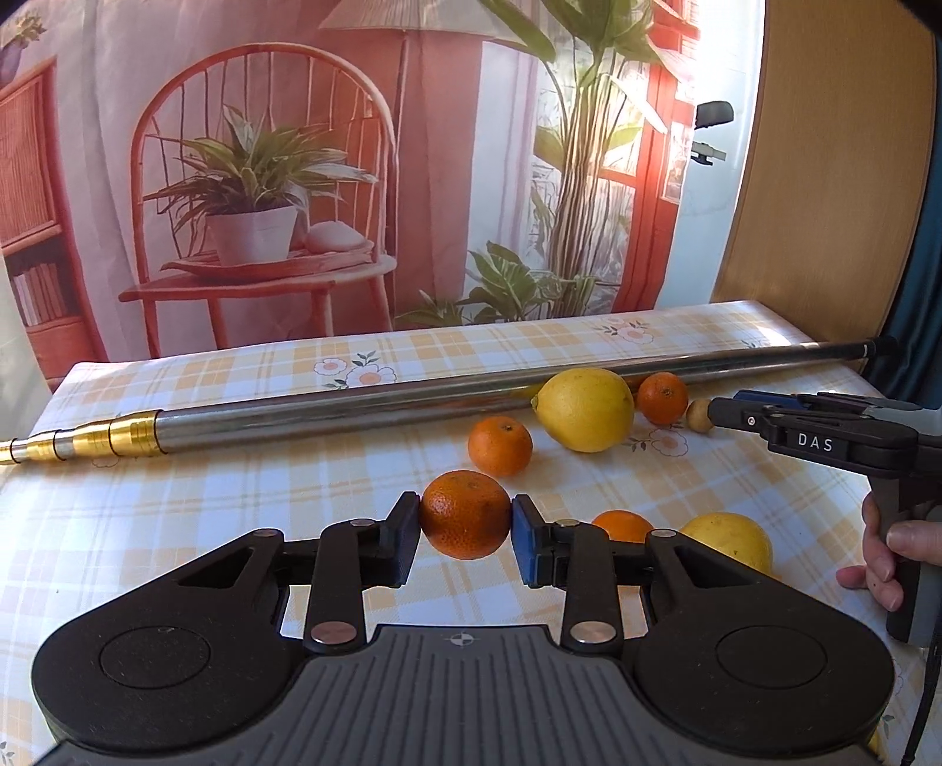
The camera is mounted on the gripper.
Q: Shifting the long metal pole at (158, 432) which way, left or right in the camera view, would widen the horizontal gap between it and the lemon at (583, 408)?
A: left
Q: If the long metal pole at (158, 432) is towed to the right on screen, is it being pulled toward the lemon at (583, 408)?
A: yes
